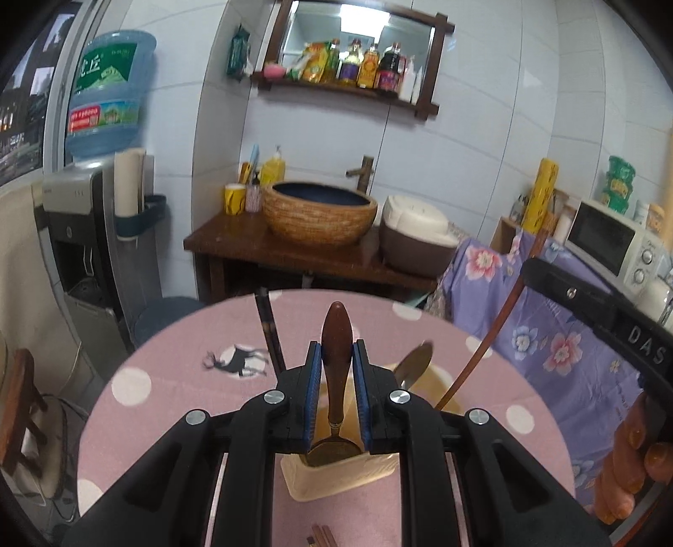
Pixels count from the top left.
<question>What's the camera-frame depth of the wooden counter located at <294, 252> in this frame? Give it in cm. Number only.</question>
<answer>73.0</answer>
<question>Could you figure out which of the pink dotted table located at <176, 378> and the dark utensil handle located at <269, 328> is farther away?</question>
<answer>pink dotted table</answer>
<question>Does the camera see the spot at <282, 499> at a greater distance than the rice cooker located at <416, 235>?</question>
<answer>No.</answer>
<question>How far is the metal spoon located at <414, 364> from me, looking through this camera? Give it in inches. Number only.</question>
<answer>8.3</answer>
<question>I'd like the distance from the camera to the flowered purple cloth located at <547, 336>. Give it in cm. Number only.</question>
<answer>68.3</answer>
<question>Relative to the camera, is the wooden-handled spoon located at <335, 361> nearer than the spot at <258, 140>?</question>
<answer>Yes.</answer>
